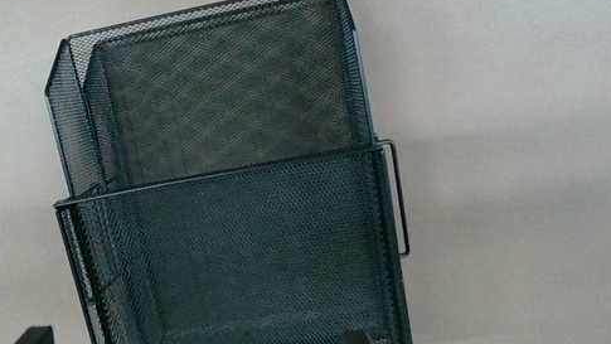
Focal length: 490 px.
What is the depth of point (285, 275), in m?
0.515
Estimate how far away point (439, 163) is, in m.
0.485
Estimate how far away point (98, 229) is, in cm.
42.6
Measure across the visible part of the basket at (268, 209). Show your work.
Physical size ≈ 25.5 cm
Edges: (67, 253), (389, 183)
Size in the image = √((389 - 67)² + (253 - 183)²) = 330 px
